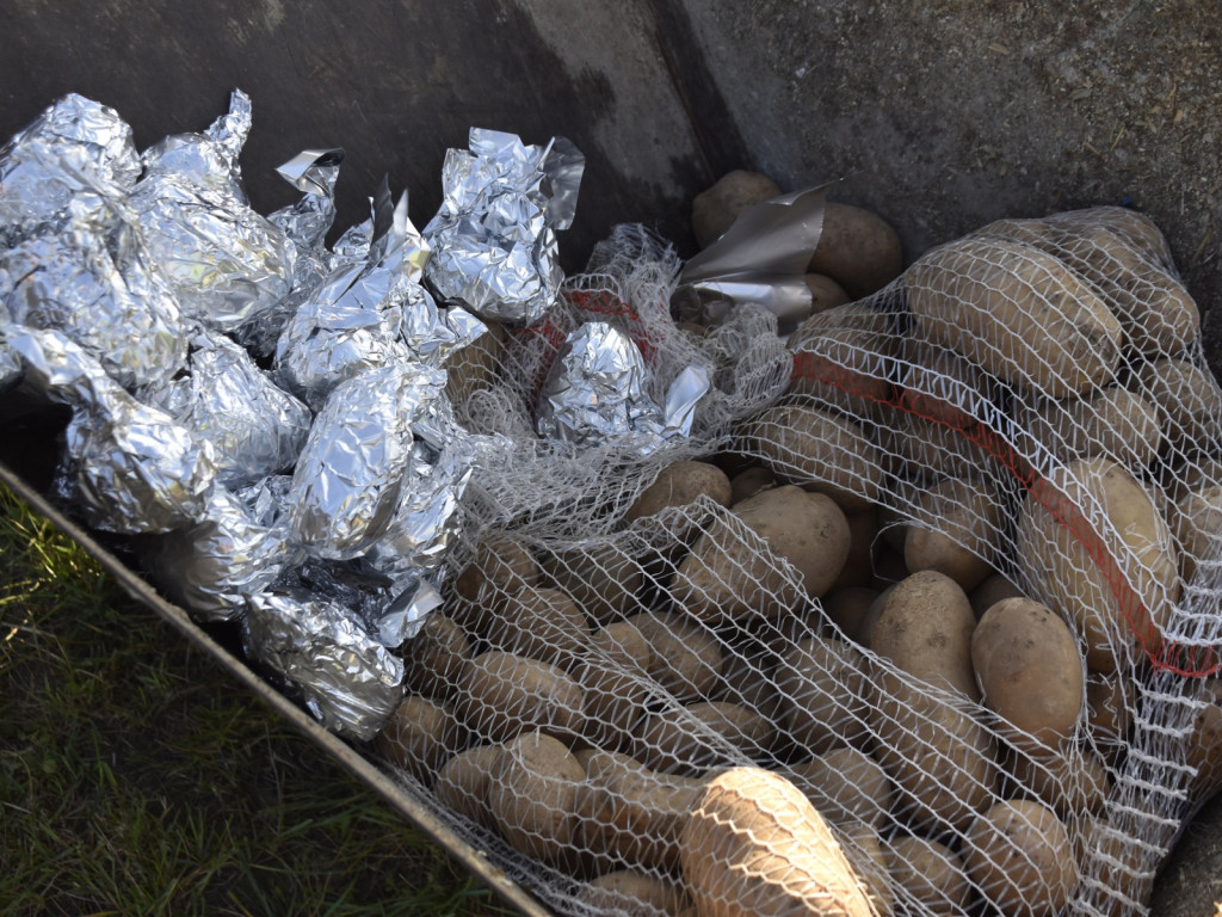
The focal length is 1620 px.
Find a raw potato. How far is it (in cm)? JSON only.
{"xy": [1014, 315], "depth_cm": 77.2}
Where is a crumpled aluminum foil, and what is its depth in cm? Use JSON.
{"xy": [211, 225], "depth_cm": 75.4}
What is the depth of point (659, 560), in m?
0.776
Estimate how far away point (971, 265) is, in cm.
79.1
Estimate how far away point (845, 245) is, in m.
0.931
